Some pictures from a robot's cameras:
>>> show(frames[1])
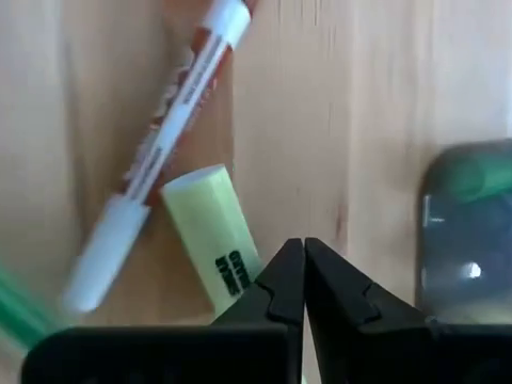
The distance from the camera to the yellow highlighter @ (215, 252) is 3.6 inches.
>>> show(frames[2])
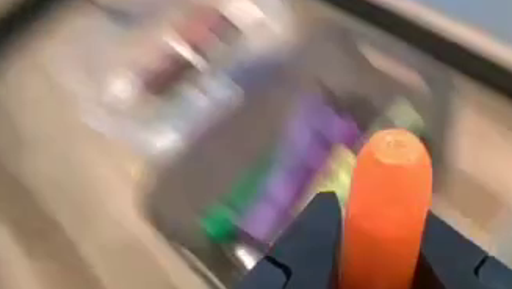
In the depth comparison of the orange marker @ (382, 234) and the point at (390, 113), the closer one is the orange marker @ (382, 234).
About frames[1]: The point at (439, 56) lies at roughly 5.2 inches from the camera.
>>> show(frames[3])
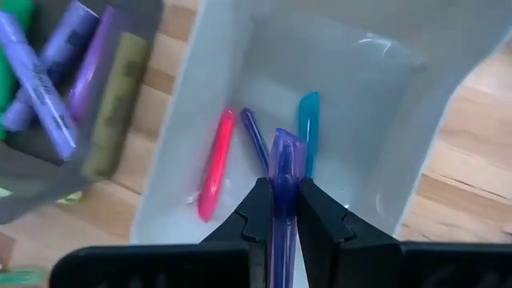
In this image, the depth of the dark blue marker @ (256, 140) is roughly 7.9 inches.
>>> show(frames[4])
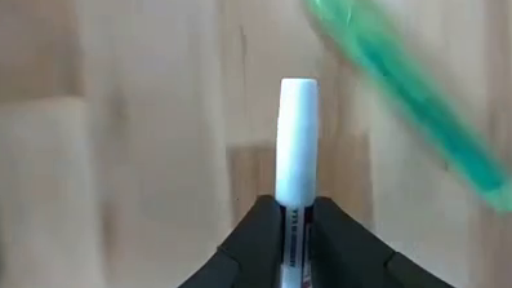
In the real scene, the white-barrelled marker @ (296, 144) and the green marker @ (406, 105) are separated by 1.7 inches, point to point.
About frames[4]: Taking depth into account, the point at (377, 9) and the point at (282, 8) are 1.1 inches apart.
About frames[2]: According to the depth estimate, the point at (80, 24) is 24.5 inches from the camera.
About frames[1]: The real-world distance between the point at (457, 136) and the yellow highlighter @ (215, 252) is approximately 4.5 inches.
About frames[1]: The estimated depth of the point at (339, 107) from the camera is 4.6 inches.
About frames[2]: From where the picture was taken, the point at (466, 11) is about 61.3 inches away.
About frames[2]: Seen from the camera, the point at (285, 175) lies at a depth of 14.5 inches.
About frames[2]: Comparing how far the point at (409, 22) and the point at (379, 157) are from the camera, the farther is the point at (409, 22).
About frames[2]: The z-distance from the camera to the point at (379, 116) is 15.5 inches.
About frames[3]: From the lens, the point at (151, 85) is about 8.4 inches away.
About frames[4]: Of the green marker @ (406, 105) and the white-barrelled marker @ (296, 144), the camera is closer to the white-barrelled marker.
